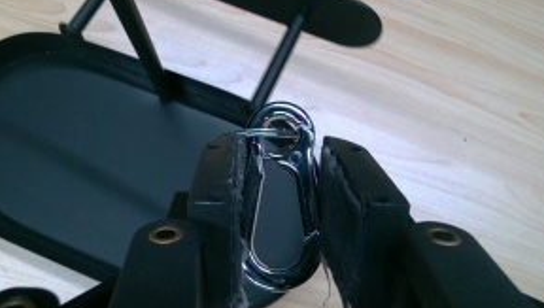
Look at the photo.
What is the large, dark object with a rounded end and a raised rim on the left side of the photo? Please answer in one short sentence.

It is a black, tray-like stand.

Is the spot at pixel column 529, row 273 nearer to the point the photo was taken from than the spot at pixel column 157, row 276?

no

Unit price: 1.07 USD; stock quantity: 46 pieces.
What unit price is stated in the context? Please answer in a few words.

1.07 USD

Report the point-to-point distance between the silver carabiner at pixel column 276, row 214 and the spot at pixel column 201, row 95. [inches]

4.3 inches

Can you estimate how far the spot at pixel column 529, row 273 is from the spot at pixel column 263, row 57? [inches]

10.1 inches

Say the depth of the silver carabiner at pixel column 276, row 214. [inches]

11.9 inches

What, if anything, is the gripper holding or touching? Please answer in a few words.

A shiny metal carabiner.

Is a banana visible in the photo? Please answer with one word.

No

